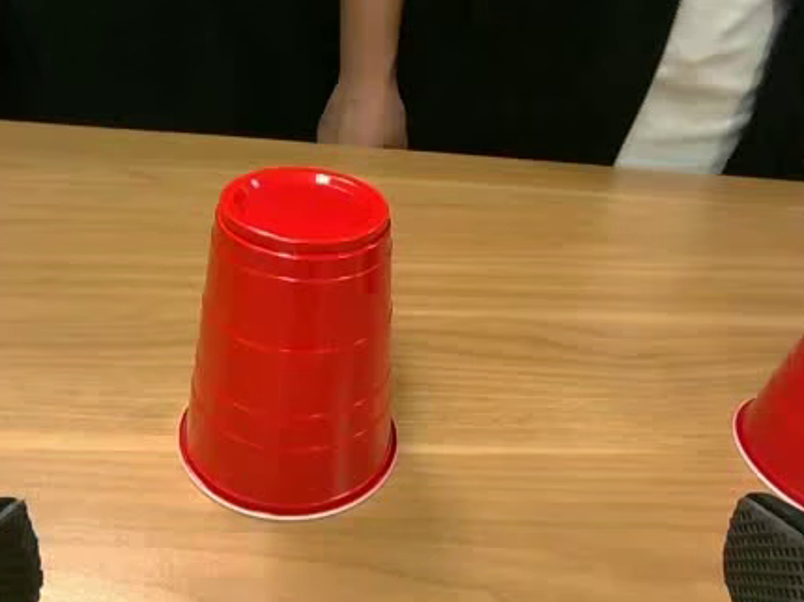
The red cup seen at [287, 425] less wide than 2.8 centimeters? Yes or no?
no
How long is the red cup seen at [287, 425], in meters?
I make the red cup seen at [287, 425] about 0.133 meters.
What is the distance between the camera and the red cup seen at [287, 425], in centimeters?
26.1 centimeters, roughly.
